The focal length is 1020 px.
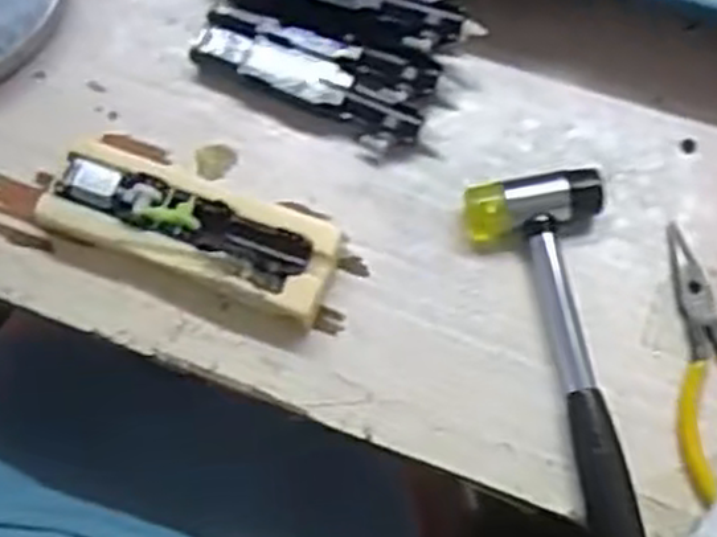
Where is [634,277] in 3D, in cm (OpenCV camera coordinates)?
(12.8, 0.4, 47.7)

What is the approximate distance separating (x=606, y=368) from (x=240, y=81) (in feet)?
0.738

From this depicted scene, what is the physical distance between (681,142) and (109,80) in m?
0.287

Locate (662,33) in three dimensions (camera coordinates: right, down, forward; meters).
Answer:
(0.152, -0.118, 0.512)

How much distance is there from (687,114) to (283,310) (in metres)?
0.223

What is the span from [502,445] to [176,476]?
229 millimetres

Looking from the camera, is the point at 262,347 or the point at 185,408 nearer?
the point at 262,347

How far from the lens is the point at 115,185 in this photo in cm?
46.7

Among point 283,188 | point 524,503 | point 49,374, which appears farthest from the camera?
point 49,374

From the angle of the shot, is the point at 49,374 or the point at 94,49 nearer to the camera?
the point at 94,49

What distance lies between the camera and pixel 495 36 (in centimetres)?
50.5

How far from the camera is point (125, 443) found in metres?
0.602

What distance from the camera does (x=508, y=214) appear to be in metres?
0.469

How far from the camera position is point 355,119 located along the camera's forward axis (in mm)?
495

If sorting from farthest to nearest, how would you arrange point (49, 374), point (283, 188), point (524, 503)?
point (49, 374)
point (283, 188)
point (524, 503)

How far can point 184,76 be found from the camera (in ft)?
1.681

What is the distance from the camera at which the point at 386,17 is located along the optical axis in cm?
48.9

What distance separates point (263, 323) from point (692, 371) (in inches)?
7.62

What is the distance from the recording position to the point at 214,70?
50.9cm

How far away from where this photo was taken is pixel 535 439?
1.484 ft

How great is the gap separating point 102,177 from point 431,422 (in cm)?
18.8

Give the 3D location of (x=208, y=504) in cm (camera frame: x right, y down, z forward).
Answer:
(-8.8, 13.8, 59.6)

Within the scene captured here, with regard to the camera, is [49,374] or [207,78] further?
[49,374]
